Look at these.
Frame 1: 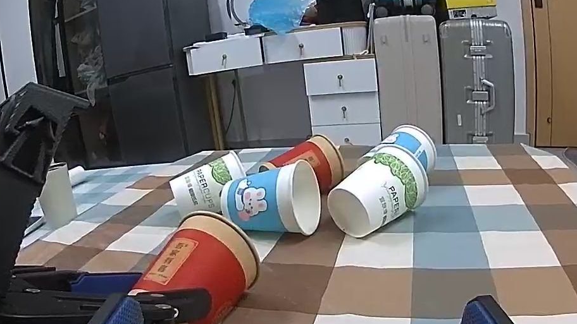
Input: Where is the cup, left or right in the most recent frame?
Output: right
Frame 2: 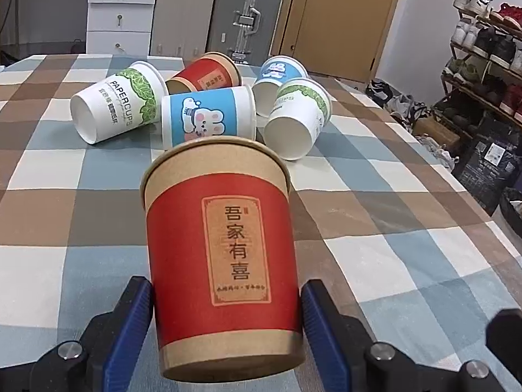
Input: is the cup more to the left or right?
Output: left
